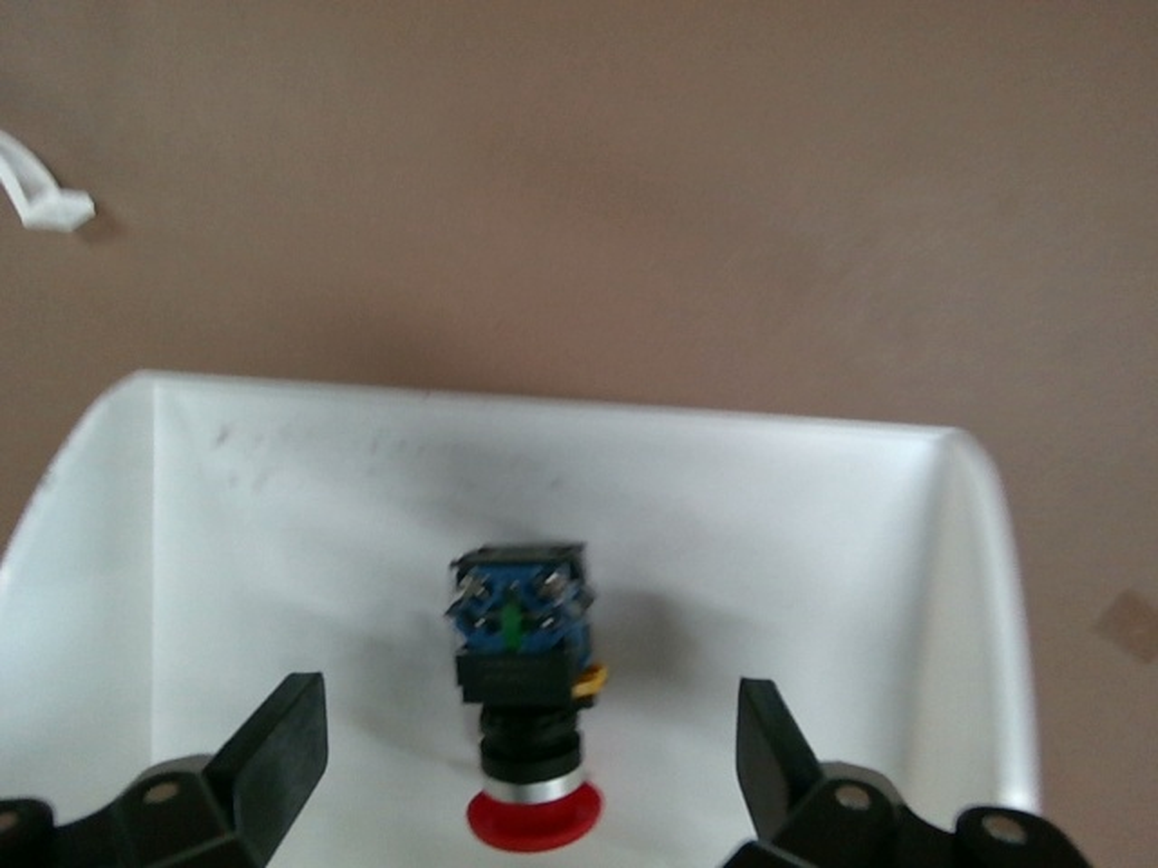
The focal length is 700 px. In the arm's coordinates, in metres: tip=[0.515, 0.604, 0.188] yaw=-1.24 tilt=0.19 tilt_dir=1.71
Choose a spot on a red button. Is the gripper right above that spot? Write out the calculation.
Red button: pixel (527, 726)
Spot straight below the gripper: (562, 646)
Offset right in the image ≈ -0.008 m
Offset up in the image ≈ -0.020 m
Image right, in the arm's axes = (cos(yaw), sin(yaw)) = (cos(-1.24), sin(-1.24)) = (0.325, -0.946)
Image up, in the arm's axes = (-sin(yaw), cos(yaw)) = (0.946, 0.325)
Move = offset right × image right + offset up × image up = -0.008 × (0.325, -0.946) + (-0.020) × (0.946, 0.325) = (-0.022, 0.001) m
Target = tip + move = (0.515, 0.604) + (-0.022, 0.001) = (0.493, 0.605) m
Distance to move = √((-0.022)² + 0.001²) = 0.022 m
Lined up (within 0.02 m)? 0.022 ≥ 0.02, so no
